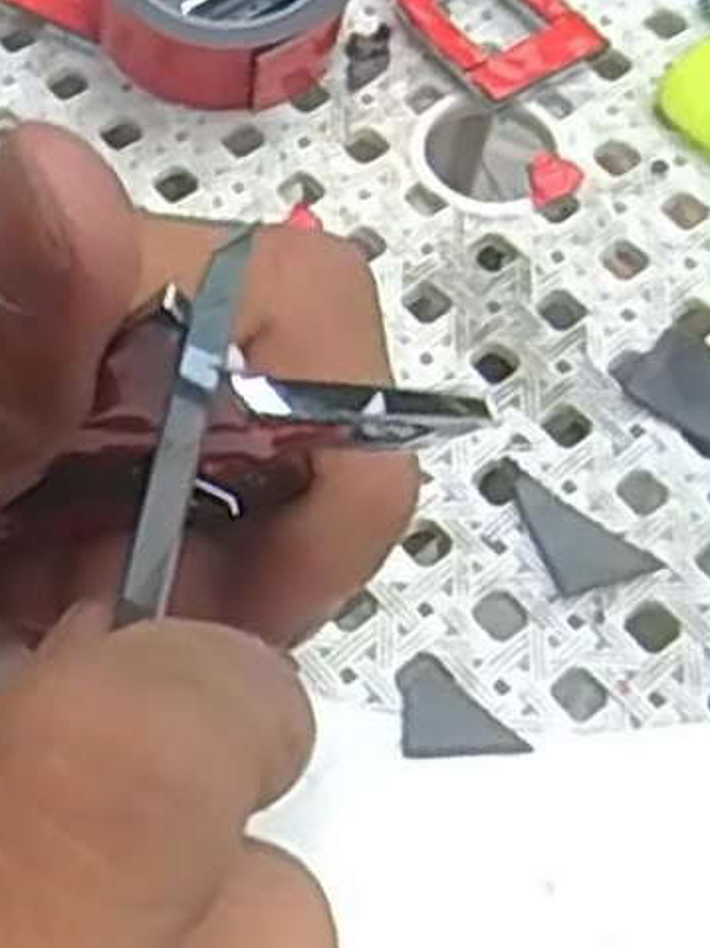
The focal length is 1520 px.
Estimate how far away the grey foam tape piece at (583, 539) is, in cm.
23.6
